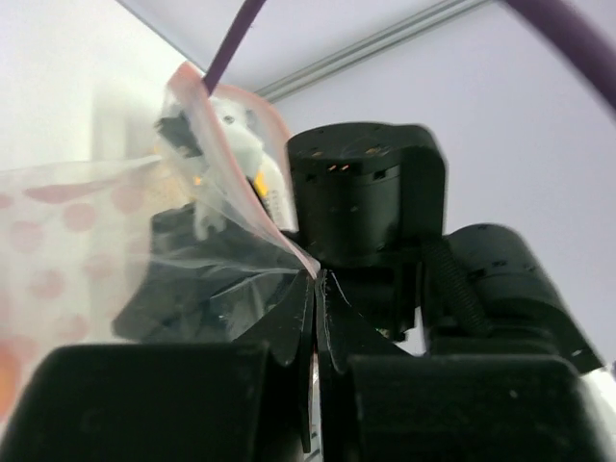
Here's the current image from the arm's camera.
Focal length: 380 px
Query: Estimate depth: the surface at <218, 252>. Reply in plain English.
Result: Around 0.201 meters.
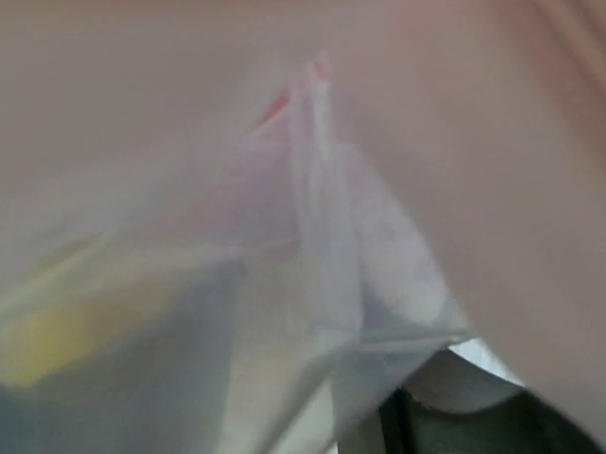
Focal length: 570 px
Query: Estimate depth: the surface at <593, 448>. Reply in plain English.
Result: Around 0.033 meters.
